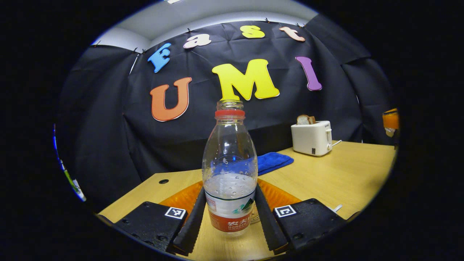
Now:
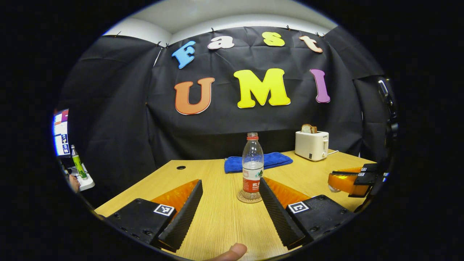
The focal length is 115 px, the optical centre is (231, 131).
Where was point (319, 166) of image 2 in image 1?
[326, 161]
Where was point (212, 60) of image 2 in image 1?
[188, 59]
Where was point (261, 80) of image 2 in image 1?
[244, 73]
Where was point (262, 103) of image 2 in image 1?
[248, 98]
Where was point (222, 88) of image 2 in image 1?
[200, 87]
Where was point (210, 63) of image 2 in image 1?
[187, 63]
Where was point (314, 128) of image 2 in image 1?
[312, 118]
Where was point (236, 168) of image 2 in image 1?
hidden
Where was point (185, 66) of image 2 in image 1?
[160, 69]
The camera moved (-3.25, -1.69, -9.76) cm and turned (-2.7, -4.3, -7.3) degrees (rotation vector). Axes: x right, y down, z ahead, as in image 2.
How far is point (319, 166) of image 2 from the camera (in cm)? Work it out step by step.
Same point in image 1: (326, 161)
Lens distortion: too large to triangulate
Depth by eye ~ 38.0 cm
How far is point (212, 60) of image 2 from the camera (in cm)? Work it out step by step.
Same point in image 1: (188, 59)
Lens distortion: too large to triangulate
Depth by eye ~ 66.1 cm
